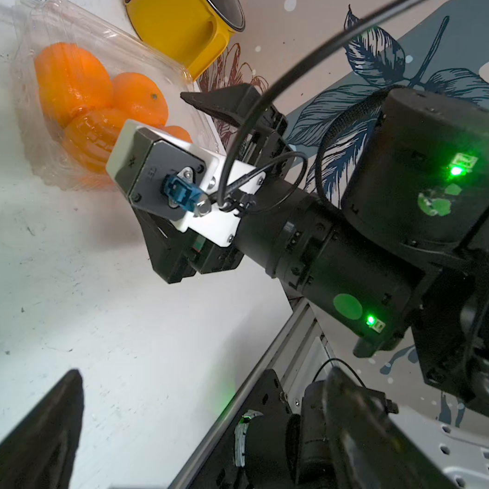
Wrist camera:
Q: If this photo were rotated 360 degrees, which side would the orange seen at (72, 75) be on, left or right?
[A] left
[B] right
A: A
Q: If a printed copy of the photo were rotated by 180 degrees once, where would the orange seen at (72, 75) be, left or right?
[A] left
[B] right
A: B
